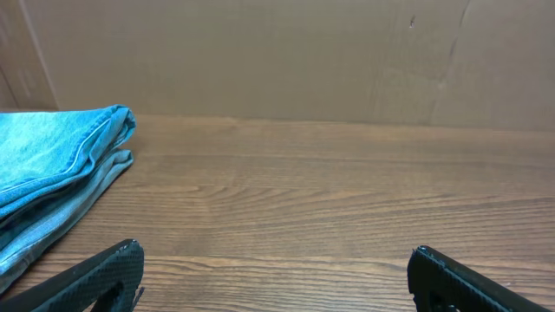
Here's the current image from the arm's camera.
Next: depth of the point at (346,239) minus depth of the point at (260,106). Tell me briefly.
That's about -28.4 cm.
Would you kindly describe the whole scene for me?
A mostly empty wood-grain surface stretches back to a plain brownish-grey panel. A folded piece of blue fabric lies at the left edge, and two dark gripper tips reach in from the bottom corners.
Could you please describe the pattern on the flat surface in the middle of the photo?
It has a brown wood-grain pattern with darker streaks running mostly from side to side.
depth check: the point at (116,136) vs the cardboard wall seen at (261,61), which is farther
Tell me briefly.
The cardboard wall seen at (261,61) is deeper.
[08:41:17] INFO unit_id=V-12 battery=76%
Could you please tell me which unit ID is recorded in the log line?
The recorded unit ID is V-12.
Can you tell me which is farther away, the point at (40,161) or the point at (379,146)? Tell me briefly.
The point at (379,146) is more distant.
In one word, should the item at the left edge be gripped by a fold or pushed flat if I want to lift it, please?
Fold
